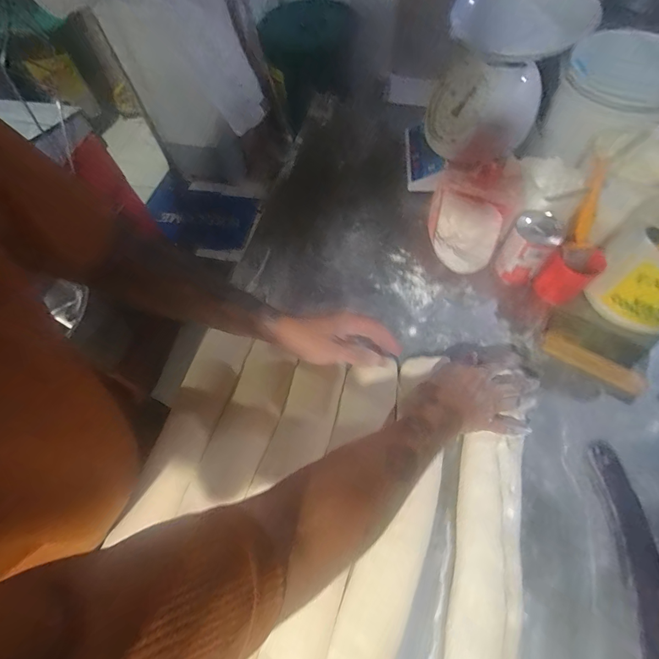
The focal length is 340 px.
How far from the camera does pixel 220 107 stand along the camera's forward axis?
1474mm

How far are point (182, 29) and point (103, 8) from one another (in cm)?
31.6

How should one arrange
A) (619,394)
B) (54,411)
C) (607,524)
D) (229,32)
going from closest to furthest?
1. (54,411)
2. (607,524)
3. (619,394)
4. (229,32)

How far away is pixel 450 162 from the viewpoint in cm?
63.0

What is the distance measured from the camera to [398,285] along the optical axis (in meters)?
0.611

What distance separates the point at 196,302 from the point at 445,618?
49.5 centimetres

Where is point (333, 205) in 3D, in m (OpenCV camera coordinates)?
(0.009, -0.267, 0.728)

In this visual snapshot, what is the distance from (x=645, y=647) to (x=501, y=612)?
16.4cm

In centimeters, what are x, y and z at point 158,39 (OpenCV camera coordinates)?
(-67.2, -113.9, 132.8)

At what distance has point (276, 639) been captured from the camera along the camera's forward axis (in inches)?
15.00

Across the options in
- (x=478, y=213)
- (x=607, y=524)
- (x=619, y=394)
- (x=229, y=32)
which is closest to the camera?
(x=607, y=524)

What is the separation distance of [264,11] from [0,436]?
2.180 meters

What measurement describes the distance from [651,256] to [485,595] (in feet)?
1.608

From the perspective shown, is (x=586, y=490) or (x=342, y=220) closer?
(x=586, y=490)

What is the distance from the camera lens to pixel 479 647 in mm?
377

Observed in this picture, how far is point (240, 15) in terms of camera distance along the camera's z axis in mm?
1485

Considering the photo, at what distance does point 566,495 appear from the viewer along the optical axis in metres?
0.460

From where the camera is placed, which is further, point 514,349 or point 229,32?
point 229,32

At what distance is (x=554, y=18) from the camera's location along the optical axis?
53.3 cm

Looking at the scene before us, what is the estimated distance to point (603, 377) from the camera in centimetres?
51.6

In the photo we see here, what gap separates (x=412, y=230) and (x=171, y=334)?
0.773 meters

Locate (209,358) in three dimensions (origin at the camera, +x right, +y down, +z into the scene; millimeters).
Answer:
(-188, 46, 527)

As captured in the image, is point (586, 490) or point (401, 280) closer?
point (586, 490)
